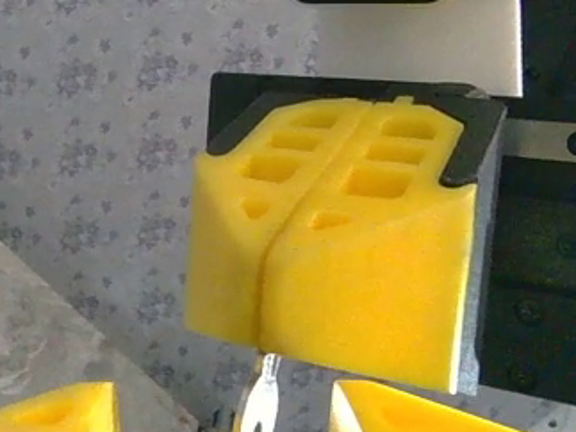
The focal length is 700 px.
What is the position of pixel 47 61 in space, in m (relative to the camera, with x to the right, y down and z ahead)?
(-0.253, -0.162, 0.705)

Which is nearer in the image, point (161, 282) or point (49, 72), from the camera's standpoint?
point (49, 72)

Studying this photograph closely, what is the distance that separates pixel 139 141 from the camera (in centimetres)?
72.9

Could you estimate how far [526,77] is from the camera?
0.22 m

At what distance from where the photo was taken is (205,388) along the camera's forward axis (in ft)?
2.65

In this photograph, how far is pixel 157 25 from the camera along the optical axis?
693 millimetres

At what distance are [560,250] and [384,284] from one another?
7.3cm

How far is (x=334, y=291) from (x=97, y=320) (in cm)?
72.6

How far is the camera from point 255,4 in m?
0.69

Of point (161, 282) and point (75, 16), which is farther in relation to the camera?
point (161, 282)

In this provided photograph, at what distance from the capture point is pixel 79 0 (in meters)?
0.69

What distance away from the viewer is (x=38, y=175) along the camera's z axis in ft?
2.43

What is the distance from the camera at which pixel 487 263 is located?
0.14 meters

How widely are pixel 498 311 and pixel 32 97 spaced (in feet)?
2.14

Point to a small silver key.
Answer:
[259, 402]

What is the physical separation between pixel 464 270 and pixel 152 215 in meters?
0.66

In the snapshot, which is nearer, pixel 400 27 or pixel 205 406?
pixel 400 27

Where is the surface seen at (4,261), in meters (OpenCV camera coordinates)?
(-0.279, 0.045, 0.670)
